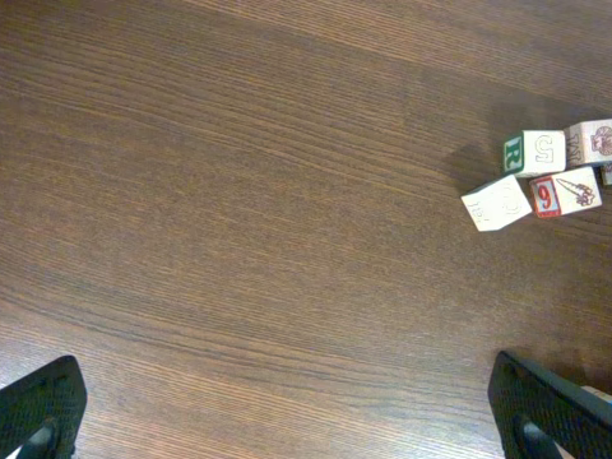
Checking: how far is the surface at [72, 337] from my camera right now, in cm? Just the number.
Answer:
30.7
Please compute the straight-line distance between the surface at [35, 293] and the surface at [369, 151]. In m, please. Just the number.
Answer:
0.281
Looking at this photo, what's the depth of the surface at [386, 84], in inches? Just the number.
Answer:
13.1
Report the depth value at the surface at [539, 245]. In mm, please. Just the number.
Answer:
333
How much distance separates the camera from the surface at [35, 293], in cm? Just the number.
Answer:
30.7
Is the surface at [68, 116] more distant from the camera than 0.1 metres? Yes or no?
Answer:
Yes.
